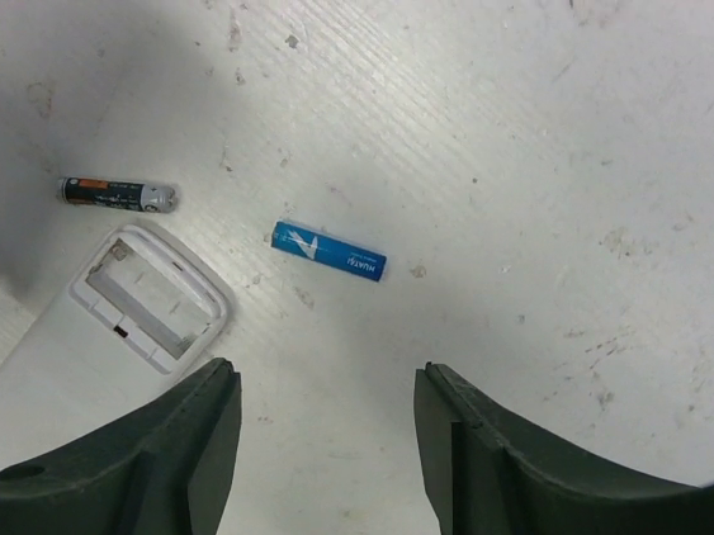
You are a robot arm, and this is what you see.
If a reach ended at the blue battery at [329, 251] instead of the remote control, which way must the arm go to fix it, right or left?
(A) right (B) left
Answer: B
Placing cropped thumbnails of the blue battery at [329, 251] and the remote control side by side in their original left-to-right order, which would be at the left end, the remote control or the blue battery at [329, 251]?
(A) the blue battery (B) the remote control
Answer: B
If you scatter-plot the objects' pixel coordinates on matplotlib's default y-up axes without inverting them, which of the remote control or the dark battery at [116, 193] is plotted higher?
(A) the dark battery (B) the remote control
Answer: B
